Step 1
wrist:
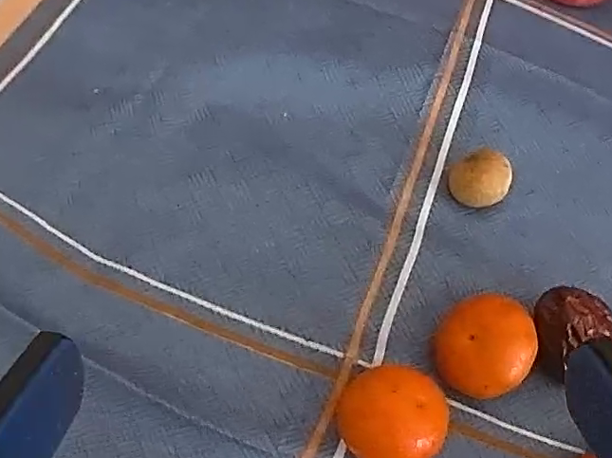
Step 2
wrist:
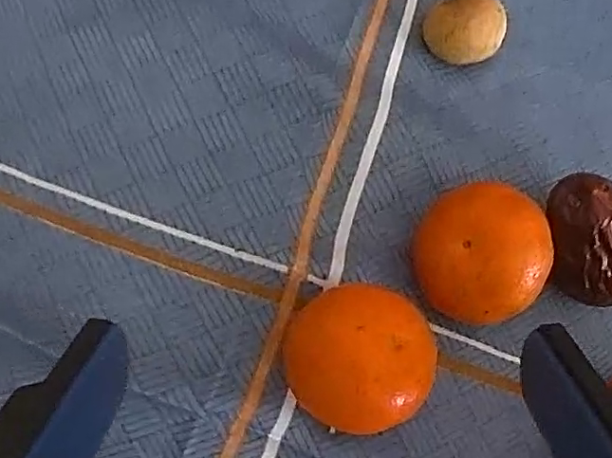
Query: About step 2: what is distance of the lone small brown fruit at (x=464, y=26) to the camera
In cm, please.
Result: Approx. 17.0 centimetres.
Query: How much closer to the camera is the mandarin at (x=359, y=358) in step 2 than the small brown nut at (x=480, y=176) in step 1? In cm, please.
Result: 10.9 centimetres.
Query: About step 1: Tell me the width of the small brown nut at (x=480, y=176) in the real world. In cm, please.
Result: Approx. 2.9 centimetres.
